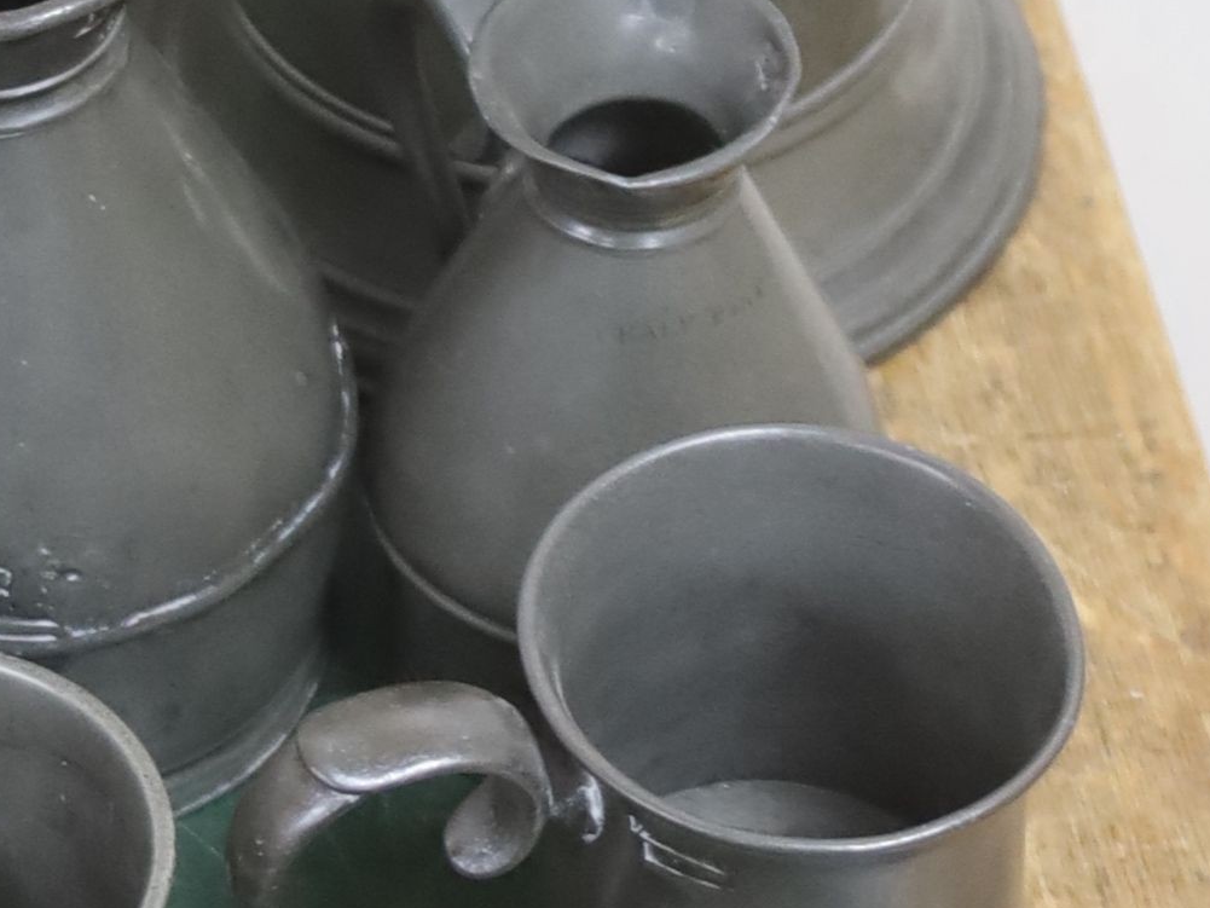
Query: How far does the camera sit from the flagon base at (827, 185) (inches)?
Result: I'd say 39.0 in.
